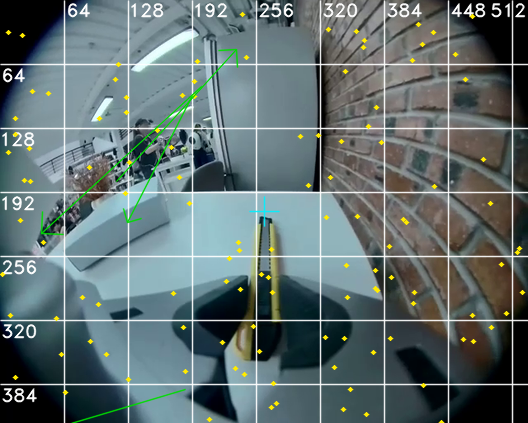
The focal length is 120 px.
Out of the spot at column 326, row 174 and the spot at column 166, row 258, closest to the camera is the spot at column 166, row 258.
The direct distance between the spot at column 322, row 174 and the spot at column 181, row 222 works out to 798mm.
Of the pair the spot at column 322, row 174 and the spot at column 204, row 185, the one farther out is the spot at column 322, row 174.
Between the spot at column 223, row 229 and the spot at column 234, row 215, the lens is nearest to the spot at column 223, row 229.
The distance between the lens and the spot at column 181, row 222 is 224mm.
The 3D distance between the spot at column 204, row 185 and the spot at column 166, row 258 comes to 457mm.
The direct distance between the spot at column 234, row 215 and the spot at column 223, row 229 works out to 43mm.
